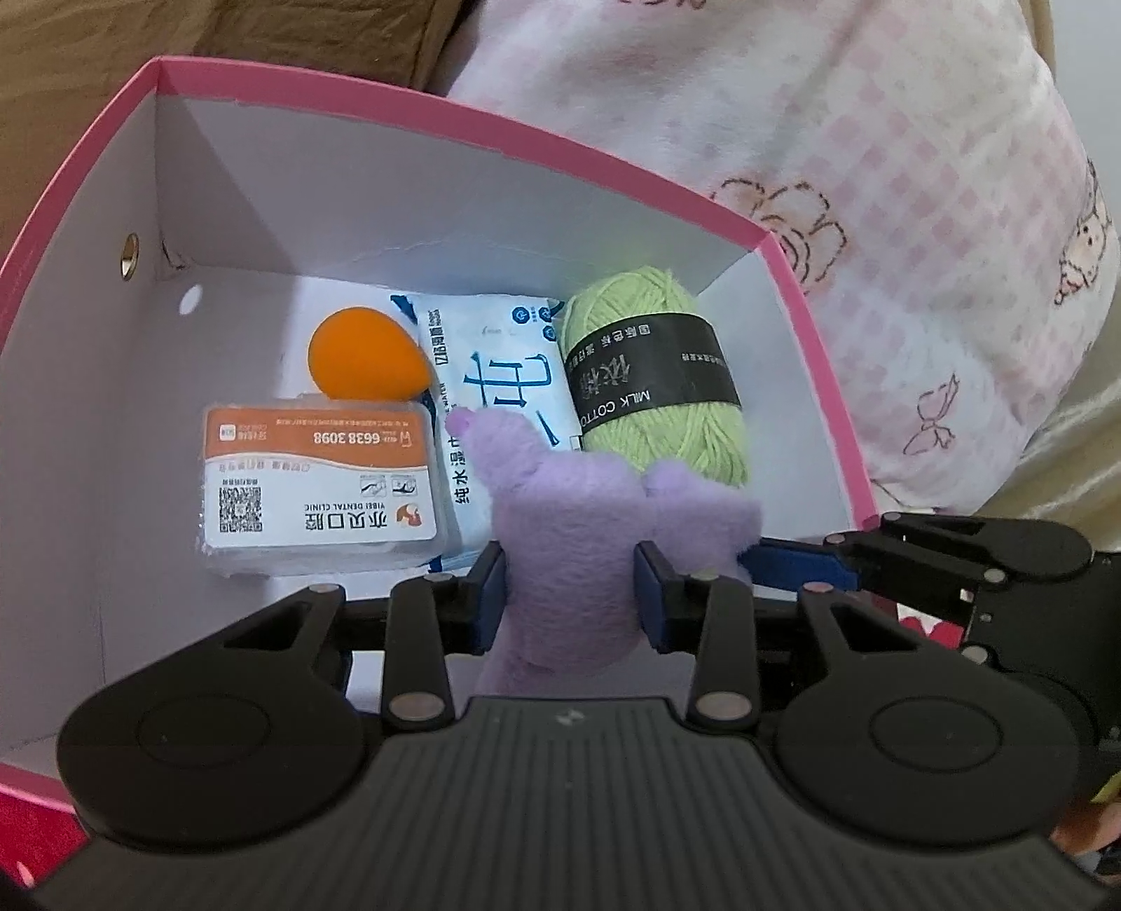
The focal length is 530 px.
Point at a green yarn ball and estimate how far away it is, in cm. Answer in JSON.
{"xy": [655, 382], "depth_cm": 21.0}
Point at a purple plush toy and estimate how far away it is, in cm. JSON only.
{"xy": [575, 532], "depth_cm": 14.0}
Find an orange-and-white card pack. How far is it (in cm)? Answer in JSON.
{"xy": [319, 490], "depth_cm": 15.5}
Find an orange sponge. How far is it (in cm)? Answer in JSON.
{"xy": [368, 357], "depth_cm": 18.1}
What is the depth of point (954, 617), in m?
0.122
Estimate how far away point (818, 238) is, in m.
0.255
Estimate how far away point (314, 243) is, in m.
0.198
